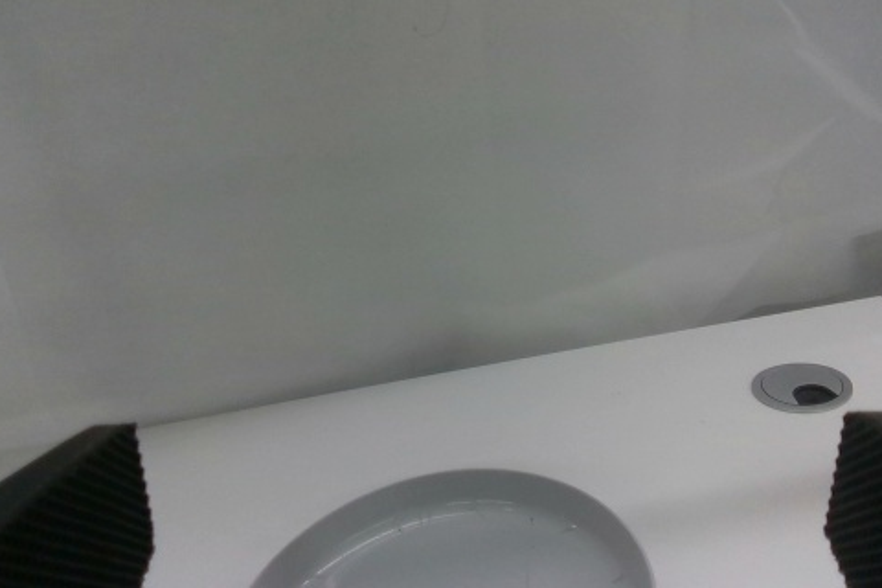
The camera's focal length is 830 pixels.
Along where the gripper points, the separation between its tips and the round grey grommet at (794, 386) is 14.1 inches.
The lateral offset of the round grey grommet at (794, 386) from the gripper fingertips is 7.8 inches to the right.
